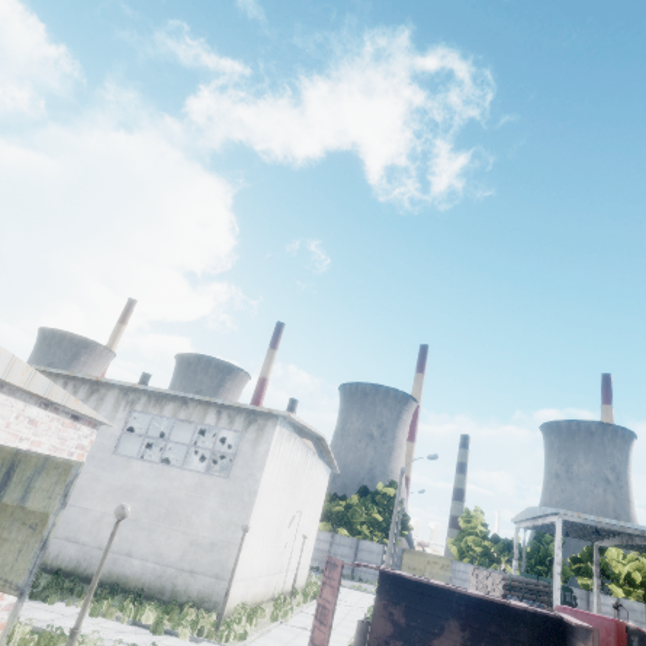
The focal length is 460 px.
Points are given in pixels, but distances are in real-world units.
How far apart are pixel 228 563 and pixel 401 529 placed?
138ft

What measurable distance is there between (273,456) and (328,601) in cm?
827

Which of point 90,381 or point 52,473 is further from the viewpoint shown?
point 90,381

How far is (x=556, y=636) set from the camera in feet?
35.8

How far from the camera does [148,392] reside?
74.3 feet

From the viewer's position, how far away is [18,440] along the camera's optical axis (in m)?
9.44

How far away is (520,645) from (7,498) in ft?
38.7

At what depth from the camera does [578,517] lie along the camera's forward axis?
2997 cm

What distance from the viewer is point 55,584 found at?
16.9 m

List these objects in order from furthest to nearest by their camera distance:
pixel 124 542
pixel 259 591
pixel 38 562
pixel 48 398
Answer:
pixel 259 591 > pixel 124 542 > pixel 48 398 > pixel 38 562

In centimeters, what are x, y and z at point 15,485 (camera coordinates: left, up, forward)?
(451, -243, 729)

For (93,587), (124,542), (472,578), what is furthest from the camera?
(472,578)

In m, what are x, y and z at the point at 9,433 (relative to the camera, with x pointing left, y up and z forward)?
(5.81, -2.10, 9.23)

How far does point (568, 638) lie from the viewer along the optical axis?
1052 centimetres

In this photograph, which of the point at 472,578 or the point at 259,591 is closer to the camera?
the point at 259,591

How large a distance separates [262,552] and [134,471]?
6.80 metres

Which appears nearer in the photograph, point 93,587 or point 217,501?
point 93,587

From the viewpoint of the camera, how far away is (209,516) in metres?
19.7

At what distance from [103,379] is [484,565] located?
56.5m

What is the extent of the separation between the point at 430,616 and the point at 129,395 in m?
16.3

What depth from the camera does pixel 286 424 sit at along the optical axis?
22426 mm

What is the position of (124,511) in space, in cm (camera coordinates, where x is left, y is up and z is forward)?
(381, -370, 939)

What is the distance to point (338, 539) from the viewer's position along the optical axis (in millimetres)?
48822
